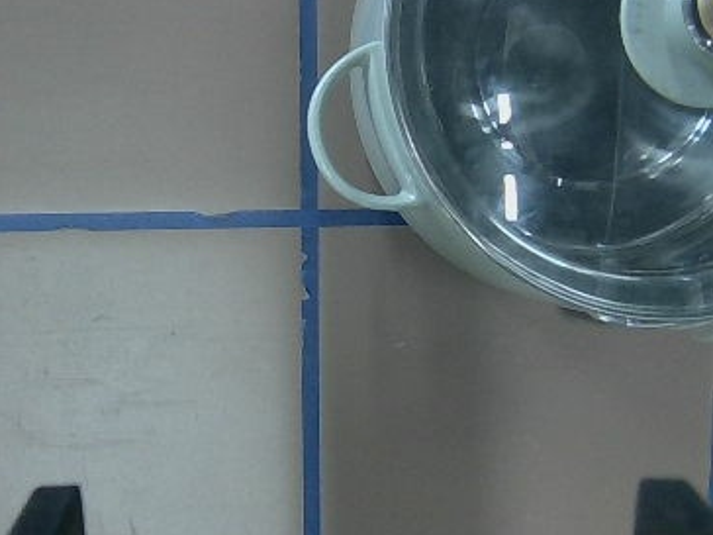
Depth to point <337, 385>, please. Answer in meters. approximately 0.526 m
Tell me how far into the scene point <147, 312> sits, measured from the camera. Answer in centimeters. approximately 51.2 cm
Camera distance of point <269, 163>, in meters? approximately 0.510 m
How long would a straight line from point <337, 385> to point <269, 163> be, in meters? approximately 0.132 m
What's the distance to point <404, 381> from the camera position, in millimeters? approximately 529 mm
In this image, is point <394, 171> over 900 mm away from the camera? no
